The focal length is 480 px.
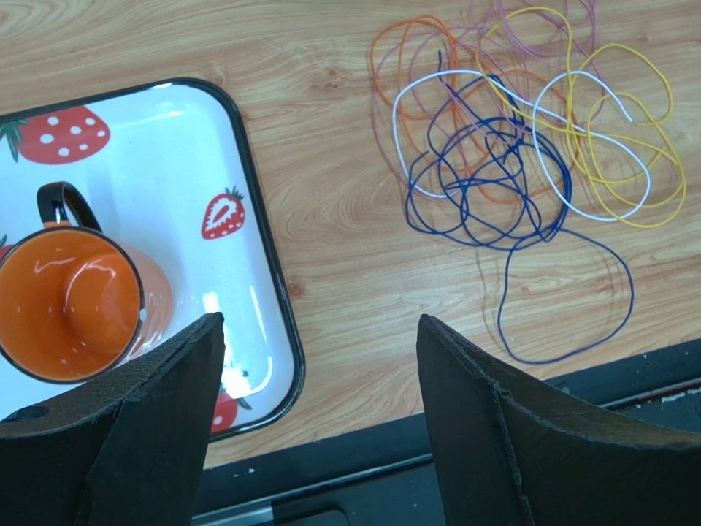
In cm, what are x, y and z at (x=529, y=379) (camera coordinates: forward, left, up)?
(9.6, -3.6, -2.3)

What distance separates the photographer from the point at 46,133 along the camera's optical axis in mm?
340

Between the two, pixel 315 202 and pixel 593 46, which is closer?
pixel 315 202

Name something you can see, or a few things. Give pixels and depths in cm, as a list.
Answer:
- orange mug [65, 302]: 32.5 cm
- strawberry-patterned tray [178, 142]: 35.5 cm

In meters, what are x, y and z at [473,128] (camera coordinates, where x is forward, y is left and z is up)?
(0.396, -0.100, 0.111)

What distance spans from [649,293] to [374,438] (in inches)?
10.19

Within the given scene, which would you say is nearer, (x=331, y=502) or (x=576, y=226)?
(x=331, y=502)

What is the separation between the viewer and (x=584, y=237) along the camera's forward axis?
0.401 metres

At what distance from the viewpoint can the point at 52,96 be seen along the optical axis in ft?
1.143

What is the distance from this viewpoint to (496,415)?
0.083 metres

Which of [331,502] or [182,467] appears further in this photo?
[331,502]

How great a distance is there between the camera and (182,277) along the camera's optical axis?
1.145 feet

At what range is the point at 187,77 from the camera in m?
0.349

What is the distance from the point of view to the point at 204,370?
4.71 inches

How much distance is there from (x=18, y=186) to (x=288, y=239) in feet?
0.670

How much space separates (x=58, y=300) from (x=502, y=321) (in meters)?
0.333

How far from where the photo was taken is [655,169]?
0.417 meters

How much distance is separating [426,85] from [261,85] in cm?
13.4
